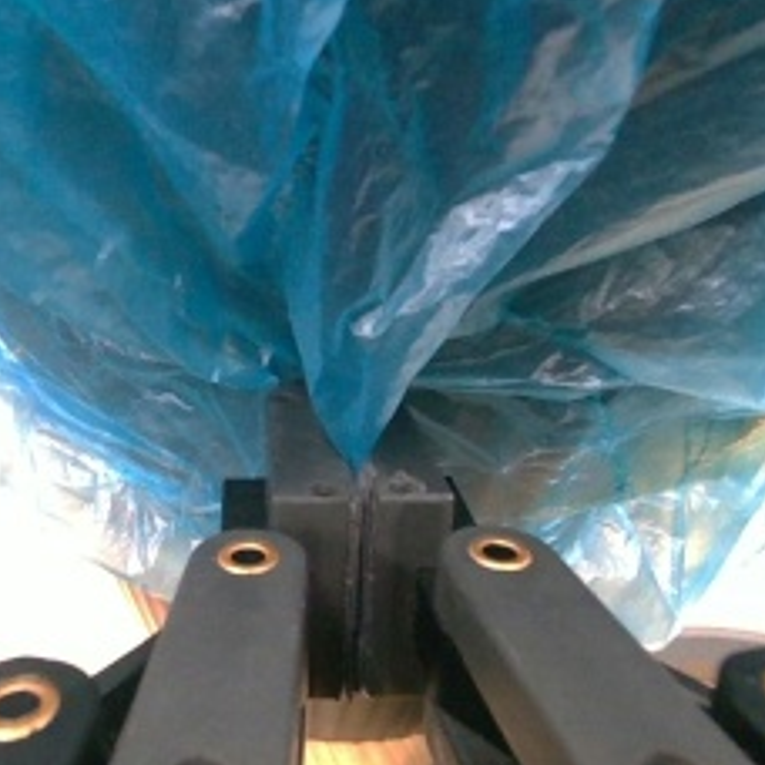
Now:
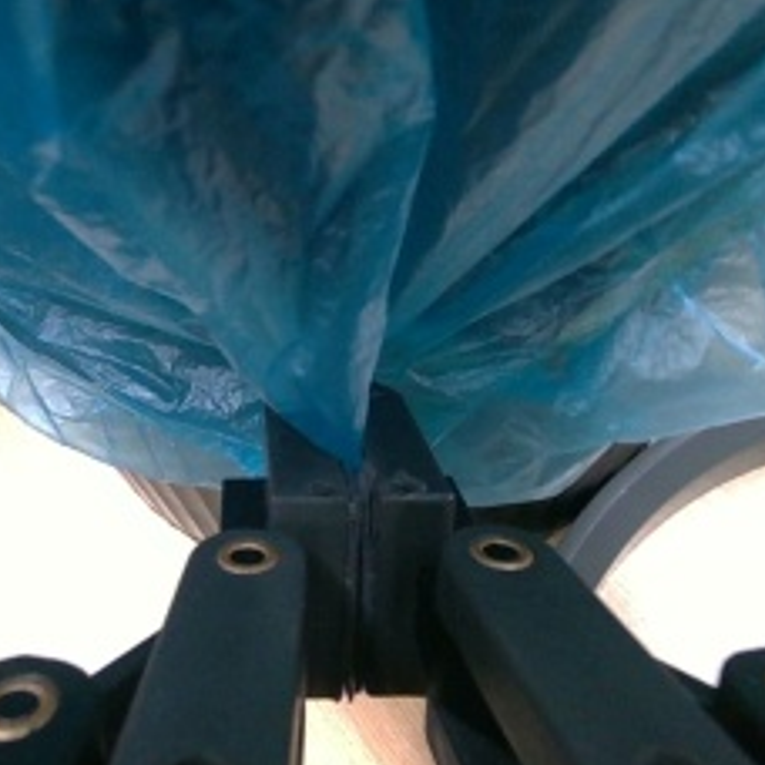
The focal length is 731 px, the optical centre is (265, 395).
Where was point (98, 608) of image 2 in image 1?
hidden
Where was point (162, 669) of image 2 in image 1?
on the gripper
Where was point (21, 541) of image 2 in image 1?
hidden
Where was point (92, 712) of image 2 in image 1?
on the gripper
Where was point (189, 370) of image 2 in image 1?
hidden
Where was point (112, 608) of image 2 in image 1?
hidden
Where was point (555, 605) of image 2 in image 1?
on the gripper
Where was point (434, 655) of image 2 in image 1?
on the gripper
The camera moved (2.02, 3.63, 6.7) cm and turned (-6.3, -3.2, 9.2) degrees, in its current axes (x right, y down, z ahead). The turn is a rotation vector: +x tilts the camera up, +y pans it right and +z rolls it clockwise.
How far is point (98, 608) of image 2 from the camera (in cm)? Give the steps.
In image 1: hidden, so can't triangulate
Depth by eye ≈ 20.5 cm
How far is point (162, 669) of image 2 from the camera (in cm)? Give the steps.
In image 1: it moves with the camera, so can't triangulate
Depth by eye ≈ 5.8 cm
